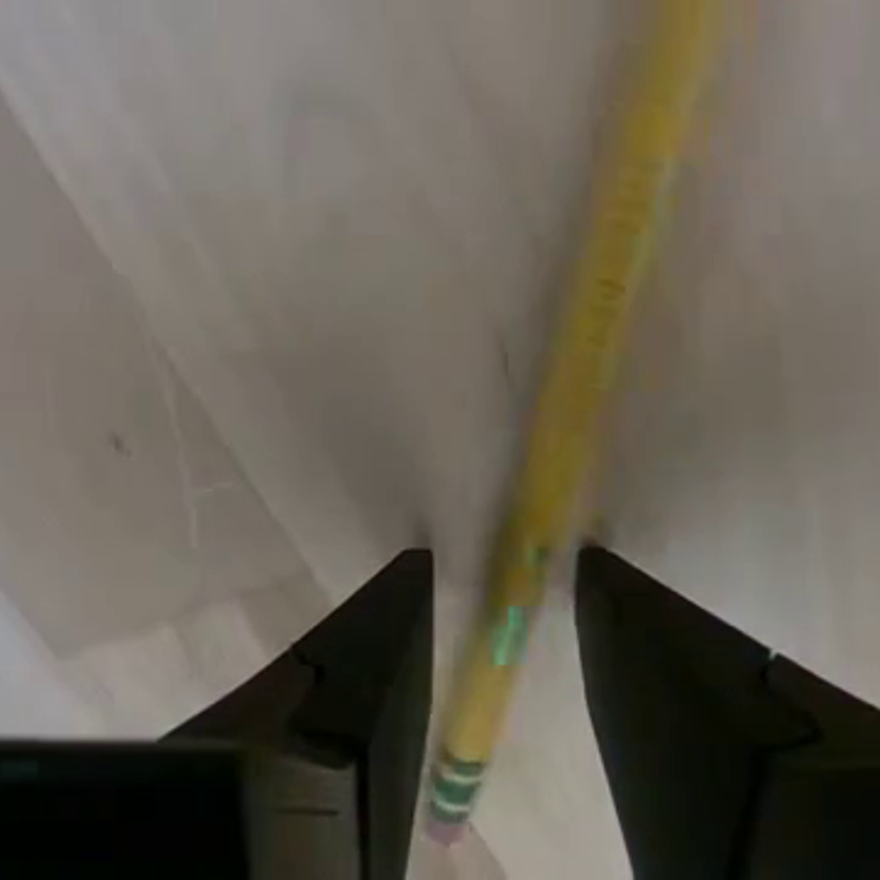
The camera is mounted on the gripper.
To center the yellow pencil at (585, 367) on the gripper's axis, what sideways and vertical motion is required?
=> right 0.7 cm, up 3.2 cm
